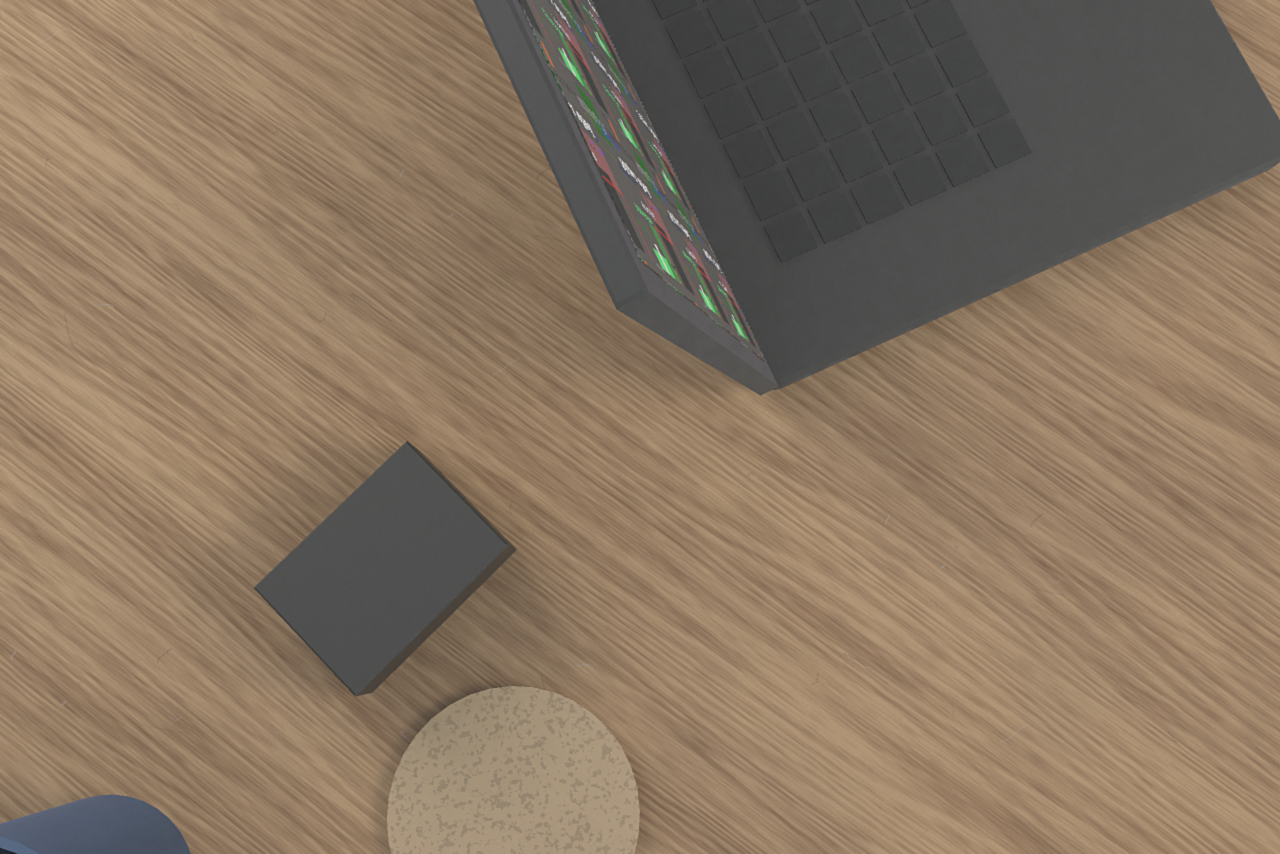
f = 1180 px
the box at pixel 385,570 depth	43.0cm.
nearest to cam (the spot at pixel 889,50|the spot at pixel 753,362)	The spot at pixel 753,362.
the spot at pixel 766,257 → the spot at pixel 221,97 length	23.7cm.
depth of the spot at pixel 1094,382	46.9cm.
the spot at pixel 221,97 camera distance	49.2cm.
the spot at pixel 766,257 distance to camera	46.7cm.
